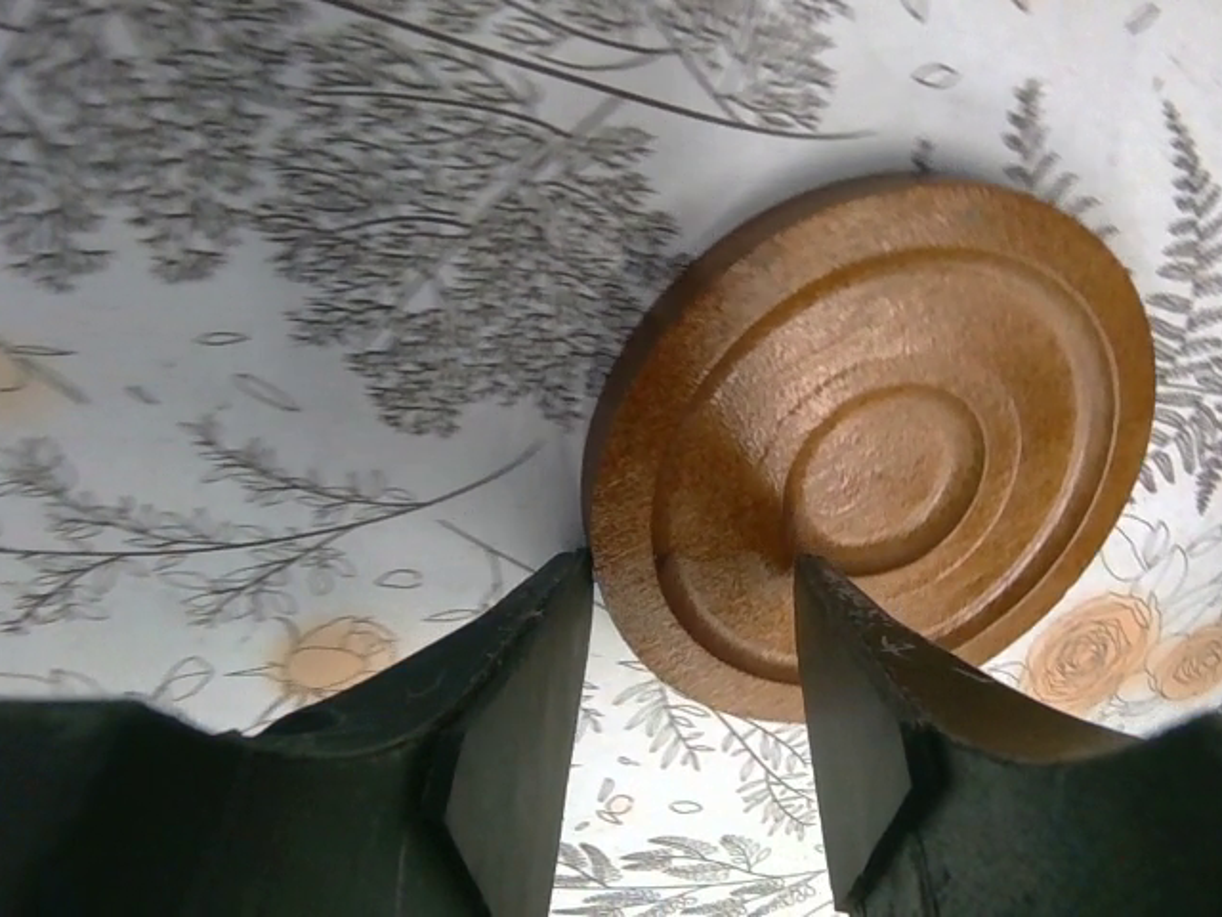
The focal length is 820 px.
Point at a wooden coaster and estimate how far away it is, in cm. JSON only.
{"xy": [873, 409], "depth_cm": 13.9}
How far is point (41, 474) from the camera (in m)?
0.118
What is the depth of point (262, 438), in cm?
12.4
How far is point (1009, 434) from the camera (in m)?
0.149
